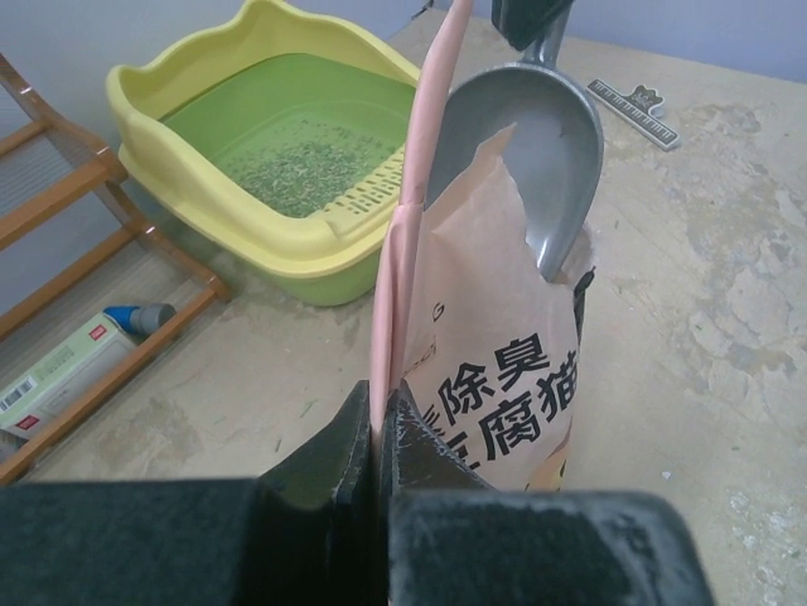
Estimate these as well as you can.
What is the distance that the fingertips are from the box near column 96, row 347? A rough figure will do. It's 0.37 meters.
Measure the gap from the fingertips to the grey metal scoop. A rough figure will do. Roughly 0.13 meters.
